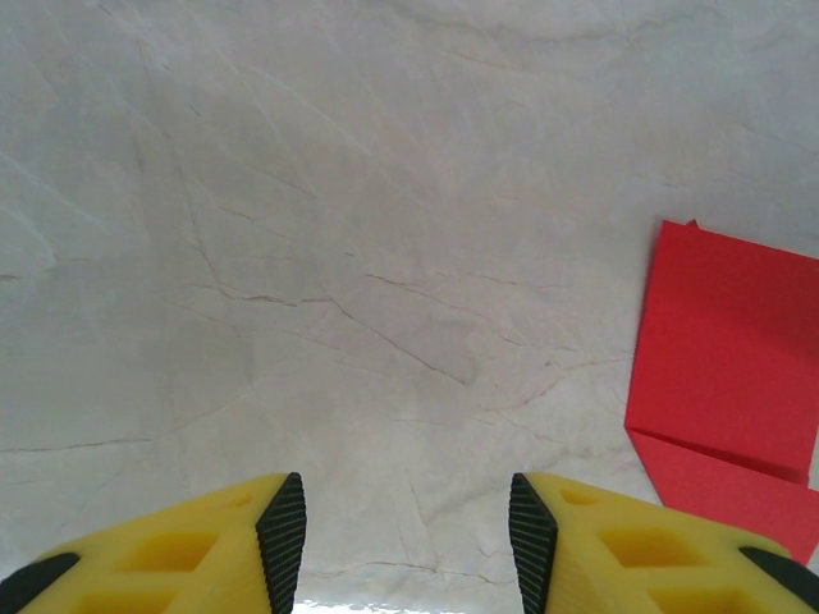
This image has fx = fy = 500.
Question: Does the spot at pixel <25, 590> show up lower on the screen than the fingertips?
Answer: Yes.

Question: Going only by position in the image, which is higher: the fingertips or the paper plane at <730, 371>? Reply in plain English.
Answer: In the image, the paper plane at <730, 371> appears higher than the fingertips.

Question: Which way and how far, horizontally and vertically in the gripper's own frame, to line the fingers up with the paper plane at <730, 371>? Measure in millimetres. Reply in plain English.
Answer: You'd move 150 millimetres to the right and 54 millimetres down.

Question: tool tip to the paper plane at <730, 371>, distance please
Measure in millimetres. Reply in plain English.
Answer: About 202 millimetres.

